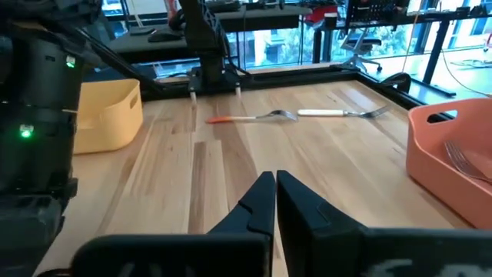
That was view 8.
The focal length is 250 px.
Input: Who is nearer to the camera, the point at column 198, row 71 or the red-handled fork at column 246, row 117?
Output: Of the two, the point at column 198, row 71 and the red-handled fork at column 246, row 117, the one nearest the camera is the red-handled fork at column 246, row 117.
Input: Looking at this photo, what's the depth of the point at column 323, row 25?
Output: From the viewpoint of this photo, the point at column 323, row 25 is 86.1 inches away.
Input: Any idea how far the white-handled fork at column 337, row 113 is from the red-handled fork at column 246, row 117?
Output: Straight-line distance, the white-handled fork at column 337, row 113 to the red-handled fork at column 246, row 117: 6.9 inches.
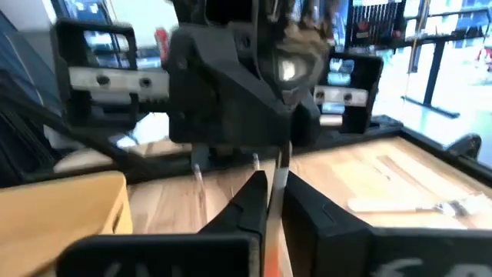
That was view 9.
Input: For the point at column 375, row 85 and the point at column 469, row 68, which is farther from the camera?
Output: Of the two, the point at column 375, row 85 and the point at column 469, row 68, the farther is the point at column 469, row 68.
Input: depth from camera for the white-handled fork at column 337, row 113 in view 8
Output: Looking through the camera, the white-handled fork at column 337, row 113 in view 8 is about 18.8 inches away.
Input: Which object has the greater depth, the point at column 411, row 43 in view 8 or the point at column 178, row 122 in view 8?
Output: Of the two, the point at column 411, row 43 in view 8 and the point at column 178, row 122 in view 8, the farther is the point at column 411, row 43 in view 8.
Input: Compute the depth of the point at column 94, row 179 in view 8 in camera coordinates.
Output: The camera sees the point at column 94, row 179 in view 8 at a depth of 13.6 inches.
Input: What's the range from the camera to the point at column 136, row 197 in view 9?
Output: Along the camera's viewing axis, the point at column 136, row 197 in view 9 is 16.5 inches out.
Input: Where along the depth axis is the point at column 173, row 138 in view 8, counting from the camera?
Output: The point at column 173, row 138 in view 8 has a depth from the camera of 17.1 inches.
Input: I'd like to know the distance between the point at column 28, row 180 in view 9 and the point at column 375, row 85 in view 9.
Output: The estimated distance from the point at column 375, row 85 in view 9 to the point at column 28, row 180 in view 9 is 21.0 inches.
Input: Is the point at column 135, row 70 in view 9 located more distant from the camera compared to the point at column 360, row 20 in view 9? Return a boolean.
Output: False
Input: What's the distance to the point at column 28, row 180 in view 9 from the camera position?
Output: The depth of the point at column 28, row 180 in view 9 is 16.4 inches.
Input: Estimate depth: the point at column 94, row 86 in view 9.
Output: Seen from the camera, the point at column 94, row 86 in view 9 lies at a depth of 5.1 inches.
